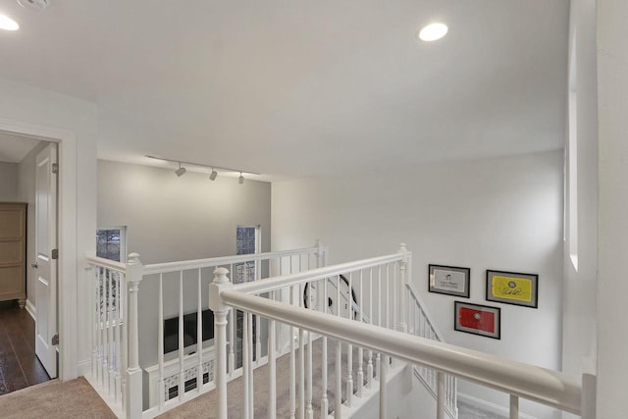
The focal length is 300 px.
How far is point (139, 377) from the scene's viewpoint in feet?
6.31

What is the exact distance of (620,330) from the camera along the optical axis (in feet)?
1.51

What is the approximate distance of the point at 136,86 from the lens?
2.08 m

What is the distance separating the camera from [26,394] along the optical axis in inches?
81.9

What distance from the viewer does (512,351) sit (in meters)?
3.95

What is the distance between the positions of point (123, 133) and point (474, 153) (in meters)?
4.19

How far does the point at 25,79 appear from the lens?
201 centimetres

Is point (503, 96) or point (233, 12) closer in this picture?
point (233, 12)

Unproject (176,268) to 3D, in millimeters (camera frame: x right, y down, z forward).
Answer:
(-988, 422, 2133)

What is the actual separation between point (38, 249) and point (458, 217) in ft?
16.3

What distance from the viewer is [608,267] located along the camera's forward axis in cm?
47

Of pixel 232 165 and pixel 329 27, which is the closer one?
pixel 329 27

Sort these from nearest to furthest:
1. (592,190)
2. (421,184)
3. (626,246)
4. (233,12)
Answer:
(626,246), (592,190), (233,12), (421,184)

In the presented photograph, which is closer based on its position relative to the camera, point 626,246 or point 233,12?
point 626,246

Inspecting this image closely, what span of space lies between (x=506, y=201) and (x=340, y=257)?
2.79 meters

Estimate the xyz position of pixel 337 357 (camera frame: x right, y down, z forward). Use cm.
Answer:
(9, 58, 117)

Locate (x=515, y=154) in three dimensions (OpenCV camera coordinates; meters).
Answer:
(2.66, -0.72, 3.93)

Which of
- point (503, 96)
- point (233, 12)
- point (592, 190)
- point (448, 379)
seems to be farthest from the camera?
point (448, 379)

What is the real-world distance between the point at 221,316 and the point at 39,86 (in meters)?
2.22

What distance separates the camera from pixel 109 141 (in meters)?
3.44

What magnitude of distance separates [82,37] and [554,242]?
4868 millimetres

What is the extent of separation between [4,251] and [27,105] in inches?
148

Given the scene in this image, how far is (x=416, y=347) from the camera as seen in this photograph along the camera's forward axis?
0.75 meters
